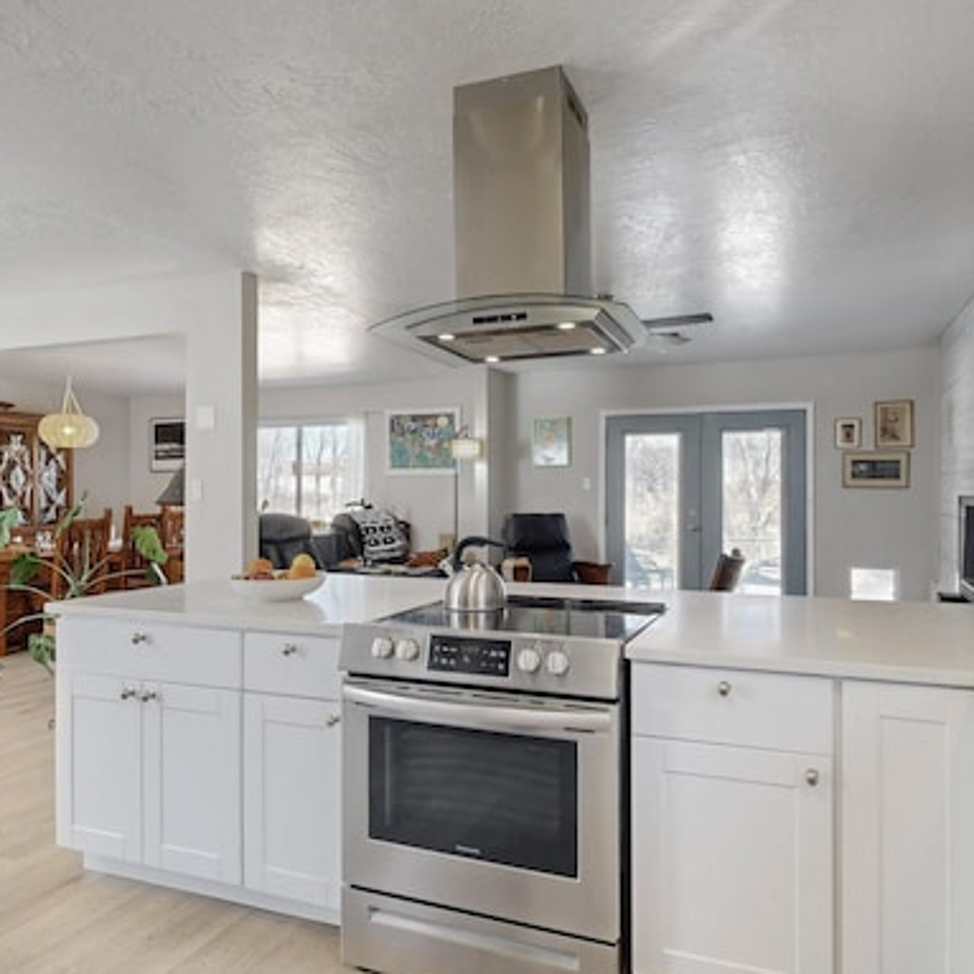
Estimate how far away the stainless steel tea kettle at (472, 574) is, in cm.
207.6
